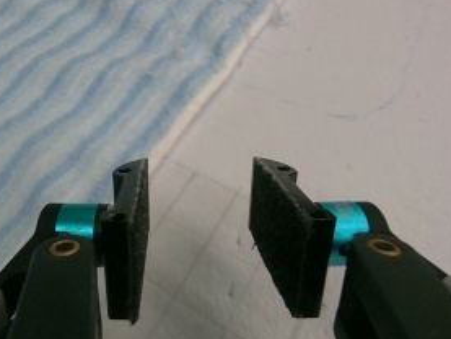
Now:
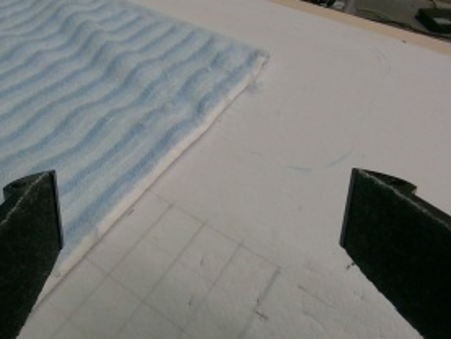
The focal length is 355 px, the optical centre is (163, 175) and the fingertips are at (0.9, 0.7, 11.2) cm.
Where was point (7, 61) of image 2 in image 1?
out of view
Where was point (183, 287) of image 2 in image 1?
[219, 275]
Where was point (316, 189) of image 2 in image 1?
[365, 141]
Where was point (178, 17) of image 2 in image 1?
out of view
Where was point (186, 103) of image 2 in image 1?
[201, 45]
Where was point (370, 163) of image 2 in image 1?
[425, 104]
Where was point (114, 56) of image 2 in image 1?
out of view
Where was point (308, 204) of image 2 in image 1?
[358, 160]
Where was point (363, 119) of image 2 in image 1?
[413, 49]
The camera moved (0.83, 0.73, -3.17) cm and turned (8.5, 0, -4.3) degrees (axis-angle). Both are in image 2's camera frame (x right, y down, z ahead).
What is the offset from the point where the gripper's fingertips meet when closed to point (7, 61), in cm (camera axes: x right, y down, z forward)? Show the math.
In image 1: out of view, so can't triangulate
Depth ~ 26.3 cm
Right of the camera ~ -11.7 cm
Down from the camera ~ -8.5 cm
From the fingertips = (right, down, depth) - fingertips = (-11.7, -8.5, 26.3) - (0.9, 0.7, 11.2) = (-12.6, -9.2, 15.1) cm
Between the fingers? no
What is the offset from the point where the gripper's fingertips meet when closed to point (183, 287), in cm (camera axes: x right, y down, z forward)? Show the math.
In image 1: (219, 275)
Lens distortion: small
With the camera's turn undone = (219, 275) rotated by (-8.5, 0, 4.3) degrees = (212, 339)
Disparity in y = 339 - 287 = 52 px
Pixels from centre = 339 - 175 = 164 px
Depth = (focal length * move down - pixels from centre * move ahead) / disparity = (355 * 0.73 - 164 * (-3.17)) / 52 = (259.15 - (-519.88)) / 52 = 779.03 / 52 = 15.0 cm
Right of the camera = (x - centre x) * depth / focal length = (183 - 163) * 15.0 / 355 = 0.8 cm
Down from the camera = (y - centre y) * depth / focal length = (287 - 175) * 15.0 / 355 = 4.7 cm
From the fingertips = (right, down, depth) - fingertips = (0.8, 4.7, 15.0) - (0.9, 0.7, 11.2) = (-0.1, 4.0, 3.8) cm
Between the fingers? no
